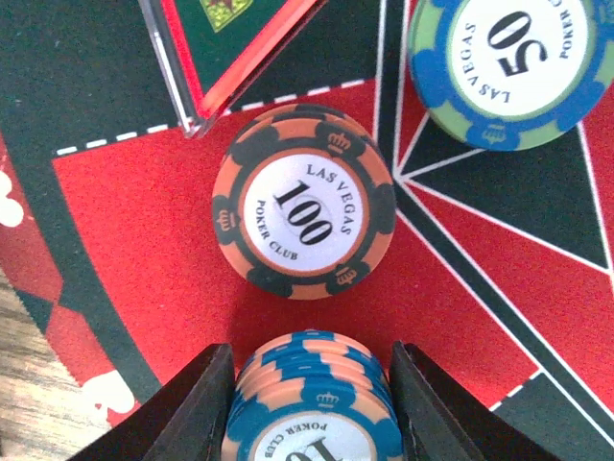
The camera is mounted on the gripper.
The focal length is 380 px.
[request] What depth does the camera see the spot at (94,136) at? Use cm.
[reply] From the viewpoint of this photo, the spot at (94,136) is 9 centimeters away.
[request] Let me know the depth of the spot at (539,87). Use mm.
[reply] In this image, the depth of the spot at (539,87) is roughly 73 millimeters.
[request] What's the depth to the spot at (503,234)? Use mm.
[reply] The z-distance from the camera to the spot at (503,234) is 91 millimeters.
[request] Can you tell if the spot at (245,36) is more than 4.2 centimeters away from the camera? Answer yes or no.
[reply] yes
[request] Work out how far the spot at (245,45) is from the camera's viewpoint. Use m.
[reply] Measured from the camera, the spot at (245,45) is 0.08 meters away.
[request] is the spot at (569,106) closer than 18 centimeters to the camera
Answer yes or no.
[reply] yes
